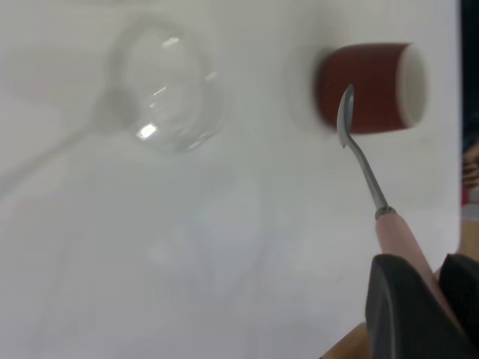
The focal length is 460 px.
What gripper opening do I need for the red cup at [385, 72]?
Answer: 0.111 meters
Tell me how far into the scene the red cup at [385, 72] sits, measured from the camera.
Answer: 0.418 meters
